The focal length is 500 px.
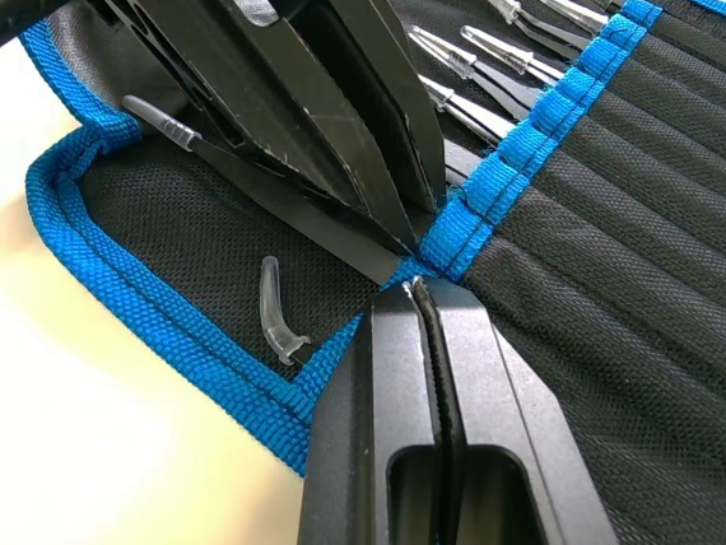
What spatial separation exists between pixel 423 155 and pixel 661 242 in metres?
0.058

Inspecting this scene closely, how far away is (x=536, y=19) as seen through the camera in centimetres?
15.0

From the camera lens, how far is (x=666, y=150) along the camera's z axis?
5.08 inches

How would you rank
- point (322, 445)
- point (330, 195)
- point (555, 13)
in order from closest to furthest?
1. point (322, 445)
2. point (330, 195)
3. point (555, 13)

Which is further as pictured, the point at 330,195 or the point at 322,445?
the point at 330,195

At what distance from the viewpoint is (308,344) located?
103mm

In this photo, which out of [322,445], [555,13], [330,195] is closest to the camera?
[322,445]

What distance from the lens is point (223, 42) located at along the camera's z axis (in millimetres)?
87

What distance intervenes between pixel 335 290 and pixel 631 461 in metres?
0.065

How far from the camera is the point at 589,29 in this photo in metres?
0.149

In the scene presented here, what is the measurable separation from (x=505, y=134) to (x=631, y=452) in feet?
0.255

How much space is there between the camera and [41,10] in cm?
8.7

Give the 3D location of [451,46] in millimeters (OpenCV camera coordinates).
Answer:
(25, -65, 141)

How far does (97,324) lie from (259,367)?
3.8cm

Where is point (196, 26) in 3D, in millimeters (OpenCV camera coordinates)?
(-29, -43, 85)

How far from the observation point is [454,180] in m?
0.118

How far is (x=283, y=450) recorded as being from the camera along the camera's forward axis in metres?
0.090

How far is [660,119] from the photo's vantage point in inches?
5.32

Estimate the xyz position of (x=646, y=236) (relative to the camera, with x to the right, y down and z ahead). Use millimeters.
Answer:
(64, -8, 112)

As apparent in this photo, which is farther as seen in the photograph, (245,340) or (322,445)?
(245,340)

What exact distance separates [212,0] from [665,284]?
0.104 meters

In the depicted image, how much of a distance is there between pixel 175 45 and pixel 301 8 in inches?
0.99
